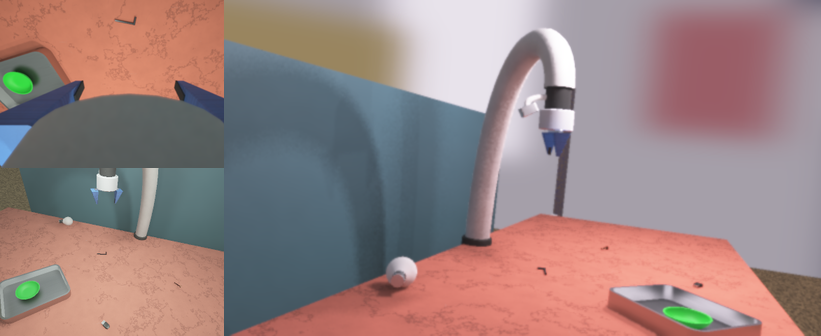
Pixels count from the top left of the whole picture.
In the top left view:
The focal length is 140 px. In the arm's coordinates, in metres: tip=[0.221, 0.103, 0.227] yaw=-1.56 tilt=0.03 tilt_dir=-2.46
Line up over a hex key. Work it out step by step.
Hex key: at (127, 22)
Where the gripper would land: (127, 19)
Gap right in the image ≈ 0.001 m
Gap up in the image ≈ -0.008 m
Image right, in the arm's axes = (cos(yaw), sin(yaw)) = (cos(-1.56), sin(-1.56)) = (0.011, -1.000)
Image up, in the arm's axes = (-sin(yaw), cos(yaw)) = (1.000, 0.011)
Move = gap right × image right + gap up × image up = 0.001 × (0.011, -1.000) + (-0.008) × (1.000, 0.011) = (-0.008, -0.001) m
New position = tip + move = (0.221, 0.103) + (-0.008, -0.001) = (0.213, 0.102) m
Length of the move = √((-0.008)² + (-0.001)²) = 0.008 m
Lined up to begin with (within 0.02 m)? 0.008 < 0.02, so yes
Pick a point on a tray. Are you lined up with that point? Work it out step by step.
Tray: at (25, 67)
Where the gripper would land: (127, 19)
Gap right in the image ≈ -0.313 m
Gap up in the image ≈ -0.141 m
Image right, in the arm's axes = (cos(yaw), sin(yaw)) = (cos(-1.56), sin(-1.56)) = (0.011, -1.000)
Image up, in the arm's axes = (-sin(yaw), cos(yaw)) = (1.000, 0.011)
Move = gap right × image right + gap up × image up = -0.313 × (0.011, -1.000) + (-0.141) × (1.000, 0.011) = (-0.144, 0.311) m
New position = tip + move = (0.221, 0.103) + (-0.144, 0.311) = (0.077, 0.414) m
Length of the move = √((-0.144)² + 0.311²) = 0.343 m
Lined up (within 0.02 m)? 0.343 ≥ 0.02, so no
